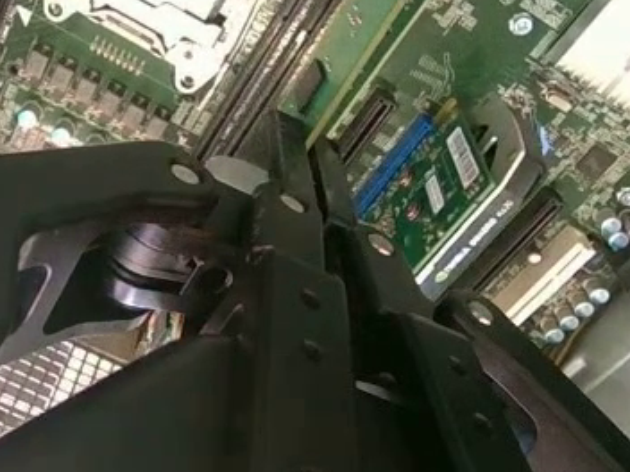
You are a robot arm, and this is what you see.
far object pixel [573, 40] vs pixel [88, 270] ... pixel [573, 40]
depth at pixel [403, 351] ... 10 cm
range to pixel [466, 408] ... 9 cm
